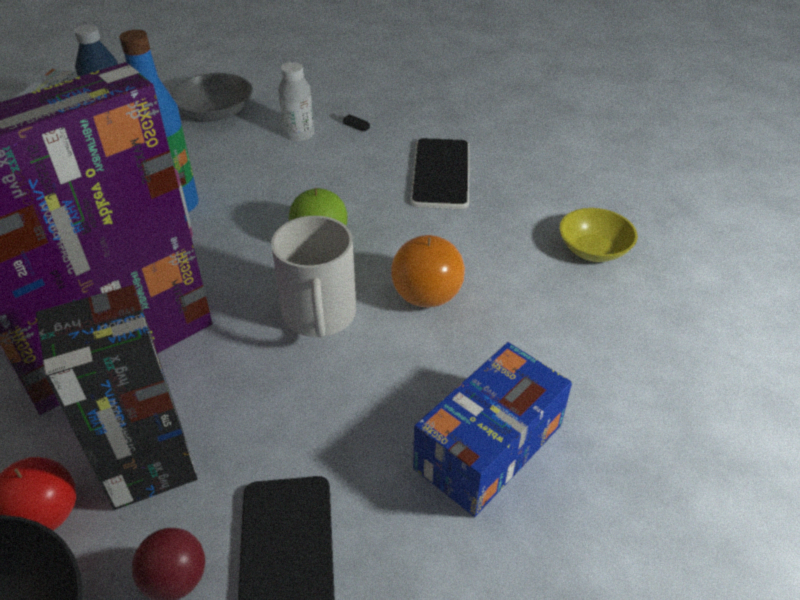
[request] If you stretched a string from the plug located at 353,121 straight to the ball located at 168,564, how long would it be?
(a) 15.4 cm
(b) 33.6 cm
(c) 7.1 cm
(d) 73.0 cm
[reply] (d) 73.0 cm
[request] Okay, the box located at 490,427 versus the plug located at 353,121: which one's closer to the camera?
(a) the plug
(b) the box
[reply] (b) the box
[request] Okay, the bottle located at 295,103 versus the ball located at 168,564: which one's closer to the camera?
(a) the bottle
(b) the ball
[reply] (b) the ball
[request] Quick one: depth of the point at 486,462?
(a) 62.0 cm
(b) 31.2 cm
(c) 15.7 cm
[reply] (a) 62.0 cm
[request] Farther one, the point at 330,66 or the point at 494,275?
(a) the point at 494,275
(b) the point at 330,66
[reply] (b) the point at 330,66
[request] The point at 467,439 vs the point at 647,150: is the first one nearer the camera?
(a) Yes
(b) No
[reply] (a) Yes
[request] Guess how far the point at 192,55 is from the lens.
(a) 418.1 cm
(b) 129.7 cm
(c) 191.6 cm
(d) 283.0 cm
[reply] (b) 129.7 cm
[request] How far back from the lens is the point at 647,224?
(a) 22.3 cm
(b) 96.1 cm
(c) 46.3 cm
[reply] (b) 96.1 cm
